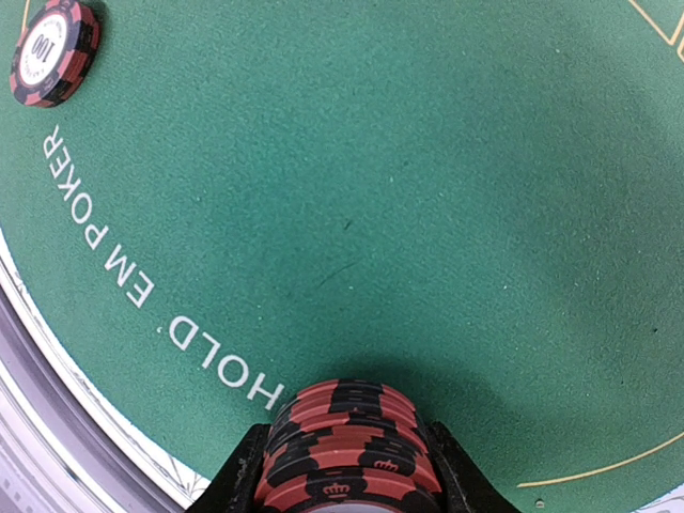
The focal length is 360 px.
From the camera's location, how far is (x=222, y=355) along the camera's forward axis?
0.317 ft

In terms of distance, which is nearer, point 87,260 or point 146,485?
point 87,260

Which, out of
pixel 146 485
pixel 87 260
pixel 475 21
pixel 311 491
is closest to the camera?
pixel 311 491

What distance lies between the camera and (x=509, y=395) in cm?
9.0

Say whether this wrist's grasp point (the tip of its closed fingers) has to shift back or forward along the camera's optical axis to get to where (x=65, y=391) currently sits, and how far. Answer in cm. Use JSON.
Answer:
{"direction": "forward", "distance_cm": 4.0}

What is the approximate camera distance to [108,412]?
10.8 cm

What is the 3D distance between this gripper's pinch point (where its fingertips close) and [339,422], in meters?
0.032

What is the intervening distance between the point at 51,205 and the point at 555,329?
0.162m

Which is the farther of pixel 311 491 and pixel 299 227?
pixel 299 227

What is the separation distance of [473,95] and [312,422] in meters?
0.084

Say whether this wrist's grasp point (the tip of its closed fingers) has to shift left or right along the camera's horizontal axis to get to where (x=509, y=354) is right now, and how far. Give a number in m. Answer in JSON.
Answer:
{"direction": "right", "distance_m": 0.043}

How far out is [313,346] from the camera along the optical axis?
0.306 ft

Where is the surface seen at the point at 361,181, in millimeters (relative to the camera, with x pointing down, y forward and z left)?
(-18, 86, -4)

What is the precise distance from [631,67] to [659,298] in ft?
0.228

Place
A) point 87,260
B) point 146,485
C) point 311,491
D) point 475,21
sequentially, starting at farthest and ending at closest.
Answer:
point 146,485
point 87,260
point 475,21
point 311,491

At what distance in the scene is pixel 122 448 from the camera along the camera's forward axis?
0.132 m

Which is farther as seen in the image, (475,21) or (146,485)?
(146,485)

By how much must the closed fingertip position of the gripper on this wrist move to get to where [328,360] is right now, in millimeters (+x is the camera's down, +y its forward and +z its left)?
(-24, 0, 5)

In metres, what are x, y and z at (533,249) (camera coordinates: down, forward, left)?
(-0.001, 0.084, -0.048)

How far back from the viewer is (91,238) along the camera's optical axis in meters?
0.096

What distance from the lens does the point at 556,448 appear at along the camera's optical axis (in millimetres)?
91

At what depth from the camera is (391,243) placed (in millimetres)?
88

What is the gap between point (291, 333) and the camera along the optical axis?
9.4cm

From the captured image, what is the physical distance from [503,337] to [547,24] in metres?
0.087

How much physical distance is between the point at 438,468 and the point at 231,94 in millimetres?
102

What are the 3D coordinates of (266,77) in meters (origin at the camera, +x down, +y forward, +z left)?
(-0.045, 0.085, 0.020)

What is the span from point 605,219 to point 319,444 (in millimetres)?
90
